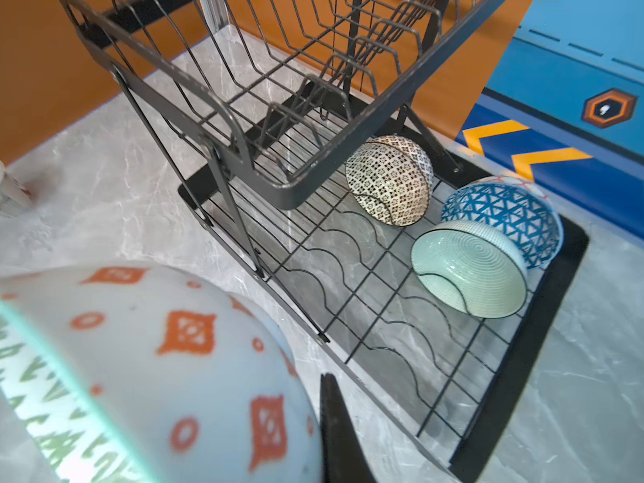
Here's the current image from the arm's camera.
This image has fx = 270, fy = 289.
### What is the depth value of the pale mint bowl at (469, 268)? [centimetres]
Approximately 32.9 centimetres.

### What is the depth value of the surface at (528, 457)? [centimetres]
Approximately 29.3 centimetres.

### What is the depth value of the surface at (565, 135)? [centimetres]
Approximately 38.9 centimetres.

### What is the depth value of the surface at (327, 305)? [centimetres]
Approximately 34.5 centimetres.

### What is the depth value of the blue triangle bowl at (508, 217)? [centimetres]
Approximately 29.2 centimetres.

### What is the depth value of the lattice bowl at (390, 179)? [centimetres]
Approximately 35.0 centimetres.

